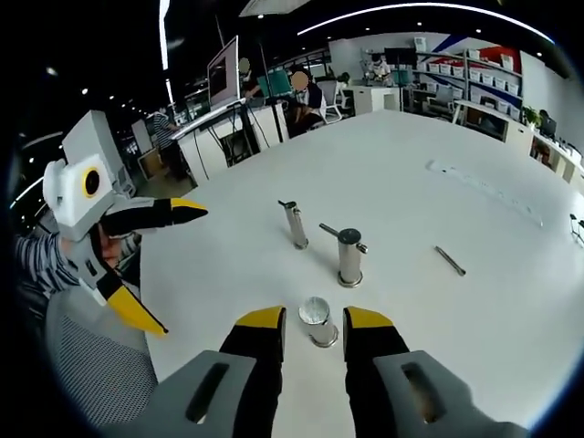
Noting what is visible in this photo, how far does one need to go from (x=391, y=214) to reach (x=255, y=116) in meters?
1.96

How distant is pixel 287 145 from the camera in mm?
553

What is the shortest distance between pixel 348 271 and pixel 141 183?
539.1 centimetres

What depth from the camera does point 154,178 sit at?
3.66m

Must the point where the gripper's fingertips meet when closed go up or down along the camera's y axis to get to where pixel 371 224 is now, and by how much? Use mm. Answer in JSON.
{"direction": "up", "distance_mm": 60}

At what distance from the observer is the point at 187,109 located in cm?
325.0

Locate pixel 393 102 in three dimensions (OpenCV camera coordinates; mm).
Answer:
(1666, -2242, 2790)

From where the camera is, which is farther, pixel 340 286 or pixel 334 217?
pixel 334 217

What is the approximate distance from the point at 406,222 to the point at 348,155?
0.24 m

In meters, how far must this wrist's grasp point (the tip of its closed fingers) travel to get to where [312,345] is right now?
0.05

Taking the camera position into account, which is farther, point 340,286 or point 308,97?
point 308,97

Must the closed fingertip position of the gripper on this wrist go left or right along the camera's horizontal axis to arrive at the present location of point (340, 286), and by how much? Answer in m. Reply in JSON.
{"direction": "right", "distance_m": 0.034}

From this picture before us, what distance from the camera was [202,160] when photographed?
5.593ft

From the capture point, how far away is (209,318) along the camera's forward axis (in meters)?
0.18

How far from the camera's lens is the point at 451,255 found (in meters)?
0.18

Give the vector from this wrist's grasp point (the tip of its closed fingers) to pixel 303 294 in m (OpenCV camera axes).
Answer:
(-0.005, 0.011, 0.065)

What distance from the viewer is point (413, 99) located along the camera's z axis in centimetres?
343.2

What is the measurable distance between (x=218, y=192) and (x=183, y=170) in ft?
10.65

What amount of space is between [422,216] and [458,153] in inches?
12.79

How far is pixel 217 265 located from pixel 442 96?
4.92 m

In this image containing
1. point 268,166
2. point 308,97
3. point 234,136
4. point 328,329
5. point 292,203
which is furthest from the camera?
point 234,136

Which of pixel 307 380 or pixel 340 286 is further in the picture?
pixel 340 286

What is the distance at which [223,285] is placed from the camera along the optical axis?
0.21 m

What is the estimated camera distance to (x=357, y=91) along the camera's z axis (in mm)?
2667

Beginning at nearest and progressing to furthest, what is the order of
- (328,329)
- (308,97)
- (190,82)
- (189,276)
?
(328,329) < (189,276) < (308,97) < (190,82)

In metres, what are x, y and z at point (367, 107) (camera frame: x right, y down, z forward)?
(1.061, -1.947, 2.692)

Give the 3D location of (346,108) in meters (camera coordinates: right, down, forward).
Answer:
(0.787, -2.143, 3.074)
